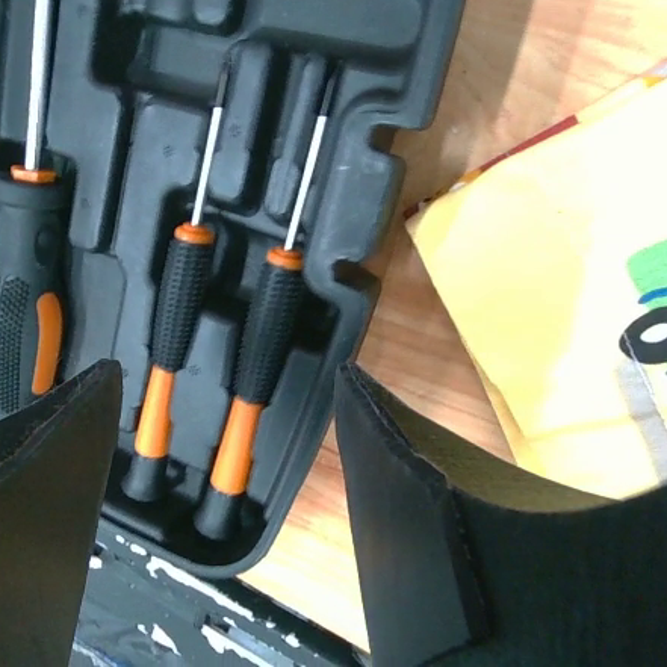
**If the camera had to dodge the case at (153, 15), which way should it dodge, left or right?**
Right.

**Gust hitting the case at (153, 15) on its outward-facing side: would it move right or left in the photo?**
Right.

